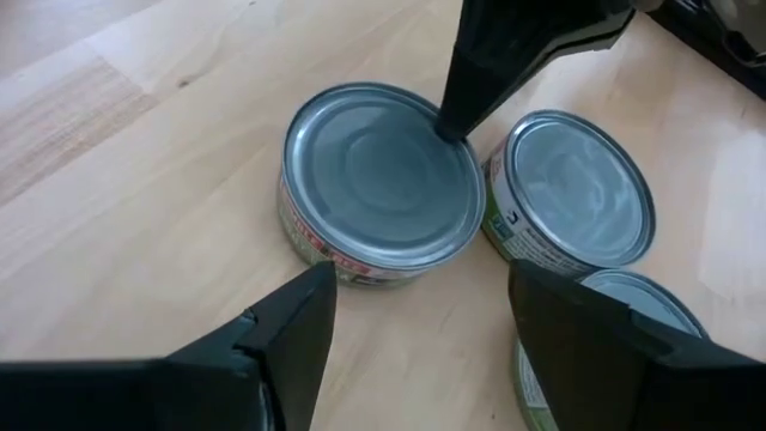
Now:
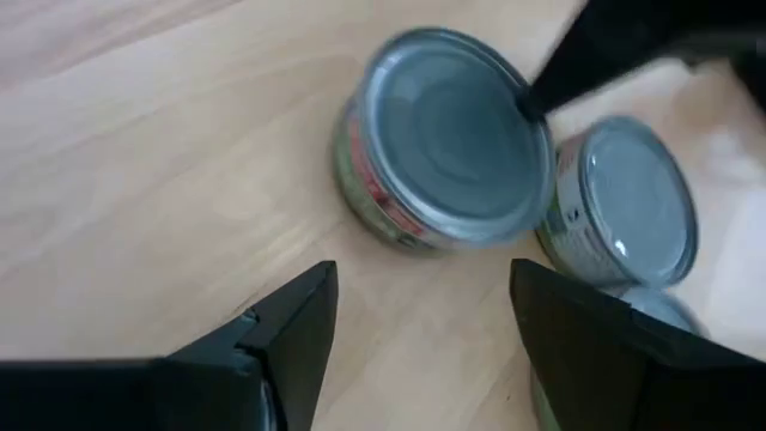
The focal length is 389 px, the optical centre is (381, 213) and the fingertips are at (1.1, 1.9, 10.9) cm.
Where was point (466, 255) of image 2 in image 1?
[421, 280]
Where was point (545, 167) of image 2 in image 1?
[474, 179]
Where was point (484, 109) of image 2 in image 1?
[405, 143]
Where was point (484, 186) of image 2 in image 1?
[419, 213]
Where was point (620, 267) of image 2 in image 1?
[575, 259]
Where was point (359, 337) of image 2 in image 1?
[326, 386]
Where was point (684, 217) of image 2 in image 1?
[634, 191]
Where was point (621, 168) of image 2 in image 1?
[552, 158]
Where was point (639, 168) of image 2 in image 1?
[572, 153]
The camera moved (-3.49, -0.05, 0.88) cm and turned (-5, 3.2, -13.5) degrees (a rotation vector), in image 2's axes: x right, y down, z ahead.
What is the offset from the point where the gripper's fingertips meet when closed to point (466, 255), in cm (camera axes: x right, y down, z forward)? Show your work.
Same point in image 1: (421, 280)
Lens distortion: small
With the camera's turn undone = (421, 280) rotated by (5, -3.2, 13.5) degrees = (386, 250)
Shift in x = 386 - 466 = -80 px
Pixels from centre = 386 - 381 = 5 px
Depth = (focal length * move right - pixels from centre * move ahead) / shift = (389 * (-3.49) - 5 * 0.88) / (-80) = (-1357.61 - 4.4) / (-80) = -1362.01 / (-80) = 17.0 cm
Right of the camera = (x - centre x) * depth / focal length = (466 - 381) * 17.0 / 389 = 3.7 cm
Down from the camera = (y - centre y) * depth / focal length = (255 - 213) * 17.0 / 389 = 1.8 cm
From the fingertips = (right, down, depth) - fingertips = (3.7, 1.8, 17.0) - (1.1, 1.9, 10.9) = (2.6, -0.1, 6.1) cm
Between the fingers? no
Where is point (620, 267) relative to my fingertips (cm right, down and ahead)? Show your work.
Same point in image 1: (575, 259)
Lens distortion: small
With the camera's turn undone = (575, 259) rotated by (5, -3.2, 13.5) degrees = (535, 264)
Shift in x = 535 - 620 = -85 px
Pixels from centre = 535 - 381 = 154 px
Depth = (focal length * move right - pixels from centre * move ahead) / shift = (389 * (-3.49) - 154 * 0.88) / (-85) = (-1357.61 - 135.52) / (-85) = -1493.13 / (-85) = 17.6 cm
Right of the camera = (x - centre x) * depth / focal length = (620 - 381) * 17.6 / 389 = 10.8 cm
Down from the camera = (y - centre y) * depth / focal length = (267 - 213) * 17.6 / 389 = 2.4 cm
From the fingertips = (right, down, depth) - fingertips = (10.8, 2.4, 17.6) - (1.1, 1.9, 10.9) = (9.7, 0.5, 6.7) cm
Between the fingers? no
